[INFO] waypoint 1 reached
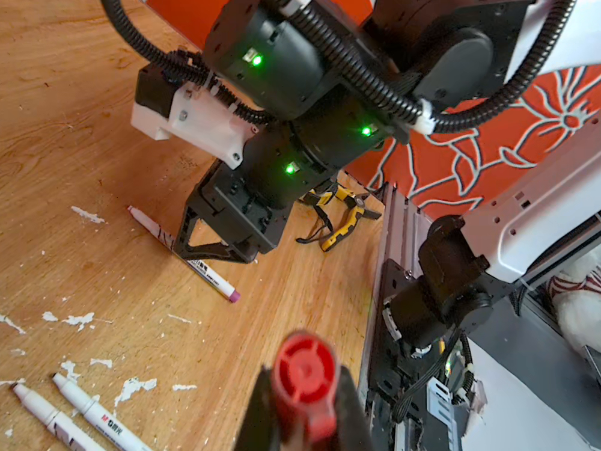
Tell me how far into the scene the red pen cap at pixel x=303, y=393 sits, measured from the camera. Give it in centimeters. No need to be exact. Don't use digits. Eight centimetres.
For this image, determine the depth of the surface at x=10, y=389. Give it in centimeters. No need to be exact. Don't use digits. Twenty-six centimetres.
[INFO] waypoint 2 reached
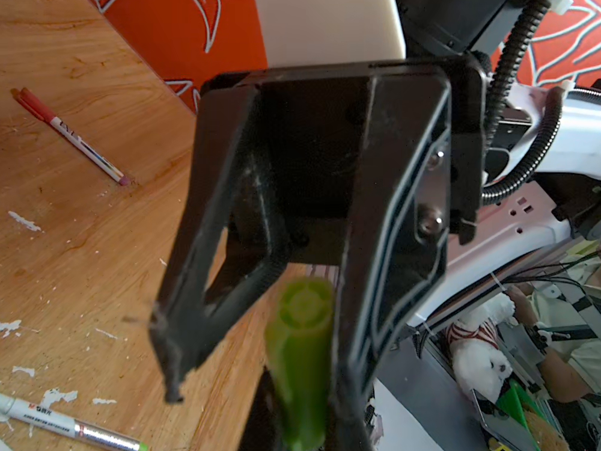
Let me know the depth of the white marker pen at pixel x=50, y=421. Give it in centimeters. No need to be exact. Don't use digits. Twenty-nine centimetres.
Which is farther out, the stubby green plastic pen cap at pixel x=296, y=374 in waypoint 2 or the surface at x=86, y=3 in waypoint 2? The surface at x=86, y=3 in waypoint 2.
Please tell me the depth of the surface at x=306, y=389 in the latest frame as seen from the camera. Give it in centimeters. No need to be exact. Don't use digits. Eight centimetres.
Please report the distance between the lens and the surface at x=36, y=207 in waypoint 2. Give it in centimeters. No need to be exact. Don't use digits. Thirty-seven centimetres.
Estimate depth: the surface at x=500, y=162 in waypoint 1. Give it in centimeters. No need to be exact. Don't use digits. Seventy centimetres.
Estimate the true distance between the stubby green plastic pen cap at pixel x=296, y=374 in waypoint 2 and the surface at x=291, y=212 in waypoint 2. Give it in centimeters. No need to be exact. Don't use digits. Eight centimetres.
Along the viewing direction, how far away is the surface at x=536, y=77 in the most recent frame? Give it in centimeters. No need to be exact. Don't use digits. Sixty-five centimetres.
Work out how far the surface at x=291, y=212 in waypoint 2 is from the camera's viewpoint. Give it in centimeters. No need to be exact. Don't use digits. Fifteen centimetres.
